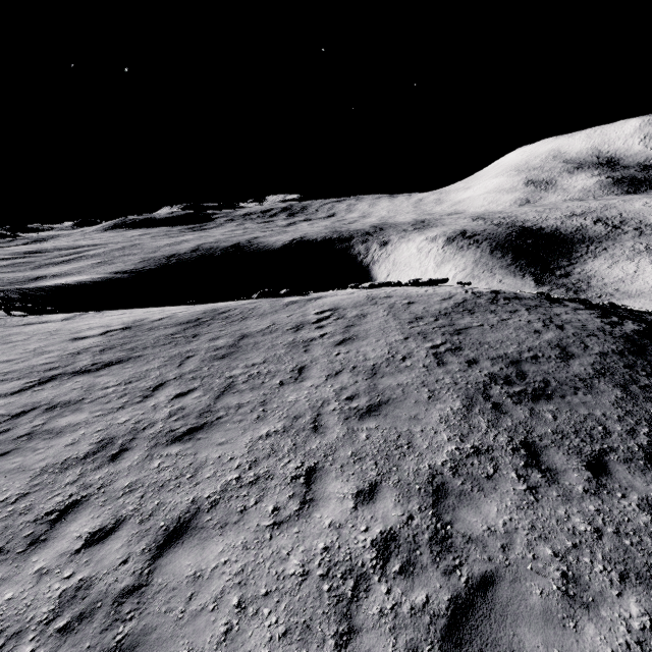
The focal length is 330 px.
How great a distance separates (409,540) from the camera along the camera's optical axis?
4.57 metres

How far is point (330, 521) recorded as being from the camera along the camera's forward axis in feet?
16.2

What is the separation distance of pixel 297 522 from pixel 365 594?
1.36 m

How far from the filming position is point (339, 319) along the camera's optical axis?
13.8 metres

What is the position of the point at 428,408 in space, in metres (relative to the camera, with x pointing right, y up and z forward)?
(2.35, -1.88, 7.49)

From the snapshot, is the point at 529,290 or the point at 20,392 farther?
the point at 529,290

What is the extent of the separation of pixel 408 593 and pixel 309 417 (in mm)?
3909

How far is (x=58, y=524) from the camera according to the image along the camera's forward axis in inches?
207

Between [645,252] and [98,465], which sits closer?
[98,465]

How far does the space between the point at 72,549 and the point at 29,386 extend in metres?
7.66

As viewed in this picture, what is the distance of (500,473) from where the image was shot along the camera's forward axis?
18.4 feet

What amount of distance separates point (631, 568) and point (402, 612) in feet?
9.79

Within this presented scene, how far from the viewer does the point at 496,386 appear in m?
8.26

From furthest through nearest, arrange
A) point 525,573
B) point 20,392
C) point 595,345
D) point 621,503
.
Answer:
point 595,345 > point 20,392 > point 621,503 > point 525,573

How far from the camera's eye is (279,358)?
10555 millimetres

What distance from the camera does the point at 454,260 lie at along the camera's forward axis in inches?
2857

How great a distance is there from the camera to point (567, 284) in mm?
55344

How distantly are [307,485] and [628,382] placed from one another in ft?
28.6

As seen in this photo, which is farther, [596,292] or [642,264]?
[642,264]

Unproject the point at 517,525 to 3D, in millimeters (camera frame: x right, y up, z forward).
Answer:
(2763, -2880, 4715)

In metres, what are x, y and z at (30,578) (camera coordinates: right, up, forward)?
(-4.05, -3.45, 4.46)

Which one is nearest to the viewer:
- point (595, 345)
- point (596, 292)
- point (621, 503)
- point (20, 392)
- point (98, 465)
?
point (621, 503)

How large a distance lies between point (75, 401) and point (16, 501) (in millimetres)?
3598
